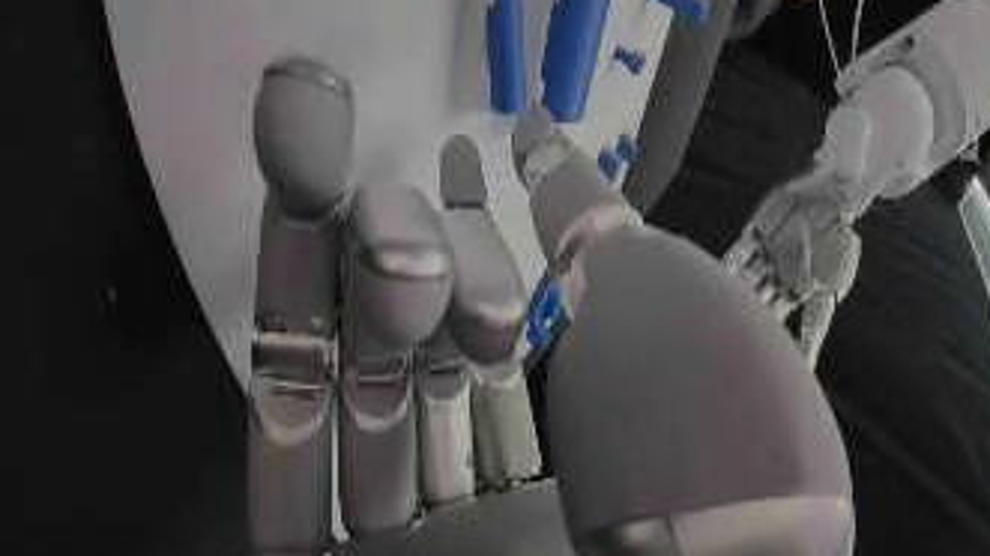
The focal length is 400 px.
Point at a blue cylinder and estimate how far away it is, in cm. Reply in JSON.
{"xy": [578, 16], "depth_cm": 16.2}
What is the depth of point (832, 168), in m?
0.310
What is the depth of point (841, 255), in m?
0.297
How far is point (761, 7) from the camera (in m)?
1.232
